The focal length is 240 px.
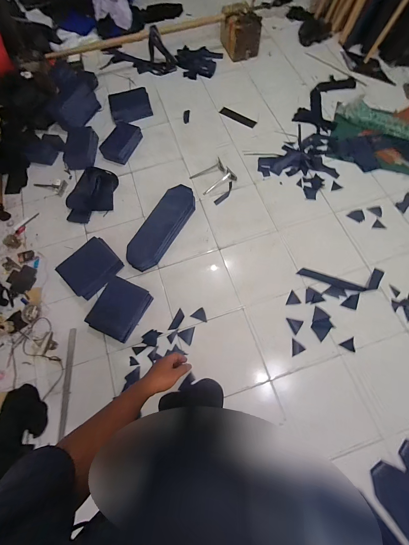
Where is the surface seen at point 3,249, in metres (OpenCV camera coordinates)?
(-1.289, -0.144, 1.521)

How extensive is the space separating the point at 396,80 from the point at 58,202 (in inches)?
106.27

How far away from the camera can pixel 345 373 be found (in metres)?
1.248

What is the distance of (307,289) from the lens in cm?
138.1

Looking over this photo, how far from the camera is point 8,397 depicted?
3.991ft

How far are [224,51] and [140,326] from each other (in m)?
2.381

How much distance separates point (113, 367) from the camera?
1301 mm

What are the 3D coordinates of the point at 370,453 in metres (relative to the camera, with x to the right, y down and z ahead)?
(0.787, 0.860, 1.130)

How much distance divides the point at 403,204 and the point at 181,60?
207.5 centimetres

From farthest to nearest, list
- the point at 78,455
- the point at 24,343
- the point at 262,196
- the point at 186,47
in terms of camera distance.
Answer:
the point at 186,47 > the point at 262,196 > the point at 24,343 > the point at 78,455

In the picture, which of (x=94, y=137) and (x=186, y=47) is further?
(x=186, y=47)

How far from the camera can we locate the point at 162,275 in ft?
4.720

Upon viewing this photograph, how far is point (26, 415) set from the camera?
120.5 cm

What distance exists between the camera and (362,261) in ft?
4.673

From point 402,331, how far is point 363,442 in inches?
24.10

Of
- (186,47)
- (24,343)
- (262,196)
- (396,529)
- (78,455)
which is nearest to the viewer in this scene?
(78,455)

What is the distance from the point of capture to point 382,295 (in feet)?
4.479

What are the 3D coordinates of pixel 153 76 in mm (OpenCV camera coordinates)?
(-426, -1627, 1975)

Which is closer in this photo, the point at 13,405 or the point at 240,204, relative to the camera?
the point at 13,405

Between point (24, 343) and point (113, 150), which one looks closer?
point (24, 343)

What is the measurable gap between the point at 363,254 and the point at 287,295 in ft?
1.809

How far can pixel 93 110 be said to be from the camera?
6.220ft

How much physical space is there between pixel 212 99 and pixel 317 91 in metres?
0.823
